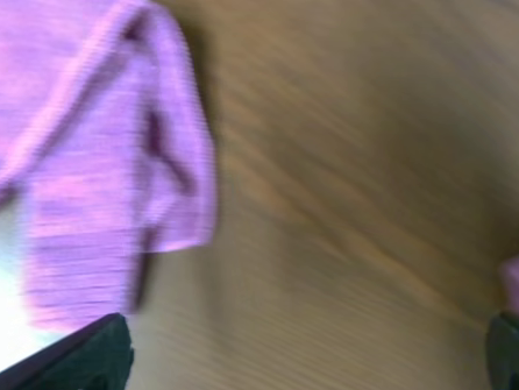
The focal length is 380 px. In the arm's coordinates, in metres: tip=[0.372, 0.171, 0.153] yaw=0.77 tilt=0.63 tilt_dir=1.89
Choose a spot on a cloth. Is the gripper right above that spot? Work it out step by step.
Cloth: at (72, 172)
Where the gripper would land: (228, 288)
Gap right in the image ≈ -0.095 m
Gap up in the image ≈ 0.069 m
Image right, in the arm's axes = (cos(yaw), sin(yaw)) = (cos(0.77), sin(0.77)) = (0.718, 0.696)
Image up, in the arm's axes = (-sin(yaw), cos(yaw)) = (-0.696, 0.718)
Move = gap right * image right + gap up * image up = -0.095 * (0.718, 0.696) + 0.069 * (-0.696, 0.718) = (-0.116, -0.017) m
Target = tip + move = (0.372, 0.171) + (-0.116, -0.017) = (0.256, 0.154) m
Length of the move = sqrt((-0.116)^2 + (-0.017)^2) = 0.117 m
Lined up (within 0.02 m)? 0.117 >= 0.02, so no
